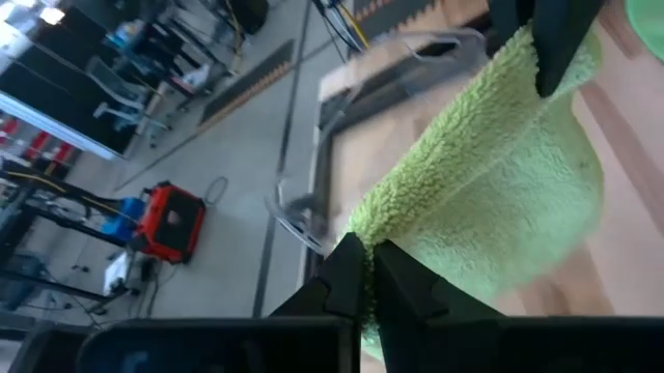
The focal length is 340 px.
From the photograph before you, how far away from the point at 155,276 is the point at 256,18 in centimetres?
308.6

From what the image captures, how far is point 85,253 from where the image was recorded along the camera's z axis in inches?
143.22

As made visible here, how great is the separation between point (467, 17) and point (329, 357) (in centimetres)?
56.2

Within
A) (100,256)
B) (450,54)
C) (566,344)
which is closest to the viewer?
(566,344)

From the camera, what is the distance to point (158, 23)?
12.395ft

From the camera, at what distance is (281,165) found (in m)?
2.273

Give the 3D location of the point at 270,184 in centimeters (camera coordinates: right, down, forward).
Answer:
(-42.8, -3.1, 223.0)

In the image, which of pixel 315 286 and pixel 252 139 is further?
pixel 252 139

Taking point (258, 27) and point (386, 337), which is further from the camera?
point (258, 27)

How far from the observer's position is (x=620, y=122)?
0.961 ft

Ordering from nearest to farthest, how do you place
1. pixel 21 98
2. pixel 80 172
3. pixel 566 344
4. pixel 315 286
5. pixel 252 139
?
1. pixel 566 344
2. pixel 315 286
3. pixel 252 139
4. pixel 21 98
5. pixel 80 172

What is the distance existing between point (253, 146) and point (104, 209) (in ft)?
4.631

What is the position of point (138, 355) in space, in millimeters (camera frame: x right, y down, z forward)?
(-21, 18, 35)

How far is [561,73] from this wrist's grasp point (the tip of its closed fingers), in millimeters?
99

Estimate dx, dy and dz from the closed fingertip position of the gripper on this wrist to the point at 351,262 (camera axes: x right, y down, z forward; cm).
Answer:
(-0.6, -0.1, -2.8)

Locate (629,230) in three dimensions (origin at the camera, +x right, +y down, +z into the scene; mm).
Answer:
(224, 31, 253)

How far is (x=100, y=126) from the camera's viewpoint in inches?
171.18

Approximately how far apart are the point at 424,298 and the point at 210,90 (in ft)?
14.525

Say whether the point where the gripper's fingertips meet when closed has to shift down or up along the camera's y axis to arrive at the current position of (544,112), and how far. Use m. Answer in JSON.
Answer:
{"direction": "up", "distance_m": 0.050}

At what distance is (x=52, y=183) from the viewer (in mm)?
2451

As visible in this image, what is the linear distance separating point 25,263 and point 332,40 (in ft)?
10.426

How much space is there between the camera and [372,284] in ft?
0.300

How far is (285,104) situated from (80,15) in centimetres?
311.5

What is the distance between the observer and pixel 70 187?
264.1 cm

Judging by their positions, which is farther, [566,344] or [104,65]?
[104,65]

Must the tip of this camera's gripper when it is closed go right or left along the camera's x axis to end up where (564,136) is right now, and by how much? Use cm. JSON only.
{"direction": "right", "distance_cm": 9.1}

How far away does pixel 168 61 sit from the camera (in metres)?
4.003
